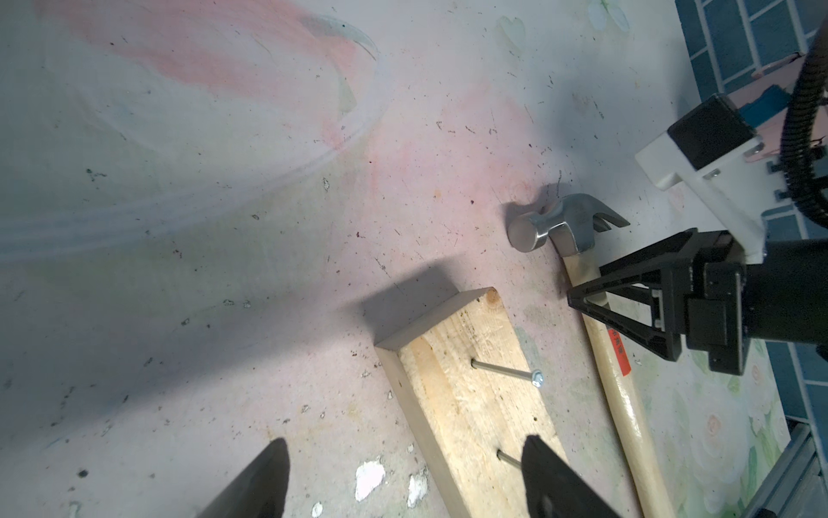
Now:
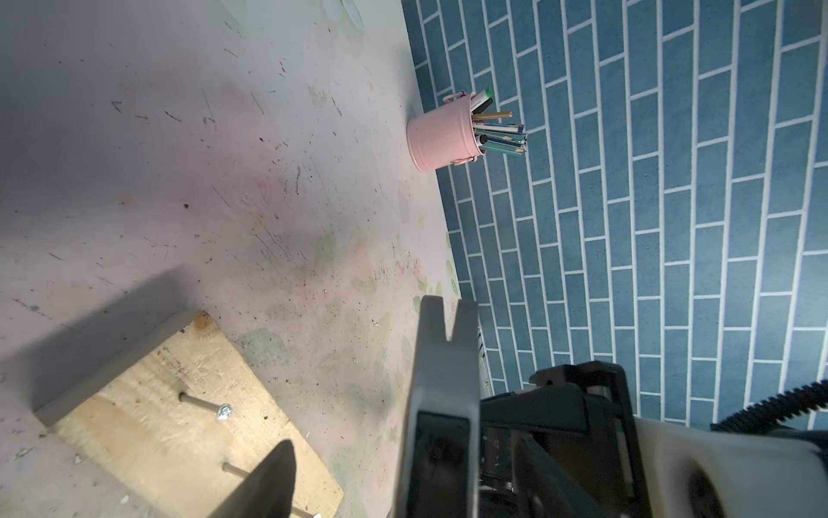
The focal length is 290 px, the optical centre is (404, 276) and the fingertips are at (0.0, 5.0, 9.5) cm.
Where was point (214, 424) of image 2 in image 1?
[494, 403]
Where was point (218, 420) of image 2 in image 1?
[497, 400]
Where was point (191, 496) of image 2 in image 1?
[471, 468]
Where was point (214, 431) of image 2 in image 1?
[493, 410]
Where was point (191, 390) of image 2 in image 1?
[479, 359]
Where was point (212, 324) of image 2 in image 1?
[498, 301]
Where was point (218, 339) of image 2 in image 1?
[502, 317]
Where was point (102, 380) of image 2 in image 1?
[424, 326]
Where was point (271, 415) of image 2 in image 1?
[540, 418]
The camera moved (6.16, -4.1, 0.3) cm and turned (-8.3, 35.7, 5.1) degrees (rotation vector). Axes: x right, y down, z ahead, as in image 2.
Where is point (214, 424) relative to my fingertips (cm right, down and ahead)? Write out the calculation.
Match in image 1: (494, 403)
Lens distortion: small
Without the rotation = (494, 403) rotated by (8.3, -35.7, -5.1) degrees = (316, 354)
Parallax in x = 316 - 214 = 102 px
Pixels from centre = 316 - 404 = -88 px
Depth = (focal length × move right - pixels from centre × move ahead) / parallax = (290 × 6.16 - (-88) × 0.3) / 102 = (1786.4 - (-26.4)) / 102 = 1812.8 / 102 = 17.8 cm
Right of the camera ≈ -11.6 cm
Down from the camera ≈ 8.4 cm
Offset = (right, down, depth) - fingertips = (-11.6, 8.4, 17.8) - (0.0, 5.0, 9.5) = (-11.6, 3.4, 8.3) cm
Is that point where the fingertips would close? no
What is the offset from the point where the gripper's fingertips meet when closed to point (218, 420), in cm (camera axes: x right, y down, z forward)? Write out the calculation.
Match in image 1: (497, 400)
Lens distortion: small
Without the rotation = (497, 400) rotated by (8.3, -35.7, -5.1) degrees = (319, 351)
Parallax in x = 319 - 218 = 101 px
Pixels from centre = 319 - 404 = -85 px
Depth = (focal length × move right - pixels from centre × move ahead) / parallax = (290 × 6.16 - (-85) × 0.3) / 101 = (1786.4 - (-25.5)) / 101 = 1811.9 / 101 = 17.9 cm
Right of the camera ≈ -11.4 cm
Down from the camera ≈ 8.3 cm
Offset = (right, down, depth) - fingertips = (-11.4, 8.3, 17.9) - (0.0, 5.0, 9.5) = (-11.4, 3.3, 8.4) cm
Is that point where the fingertips would close? no
